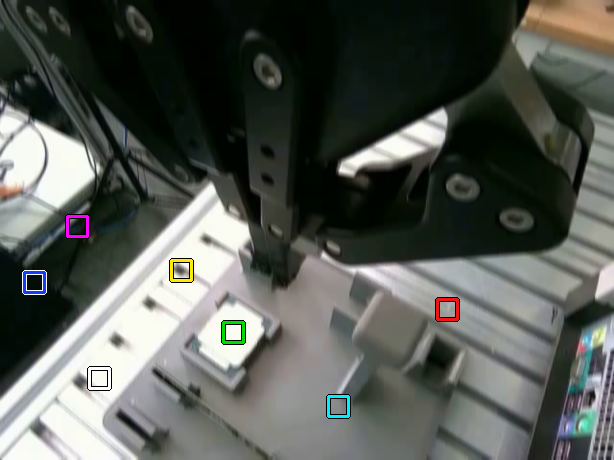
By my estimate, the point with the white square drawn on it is 305 millimetres from the camera.
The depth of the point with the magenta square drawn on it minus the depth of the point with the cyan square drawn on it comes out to 864 millimetres.
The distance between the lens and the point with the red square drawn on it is 343 millimetres.
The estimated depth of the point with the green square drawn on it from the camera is 305 millimetres.
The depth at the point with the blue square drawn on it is 1042 millimetres.
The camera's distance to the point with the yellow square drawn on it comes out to 362 millimetres.
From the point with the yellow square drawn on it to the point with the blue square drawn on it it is 937 millimetres.
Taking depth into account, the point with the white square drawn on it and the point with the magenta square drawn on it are 1016 millimetres apart.
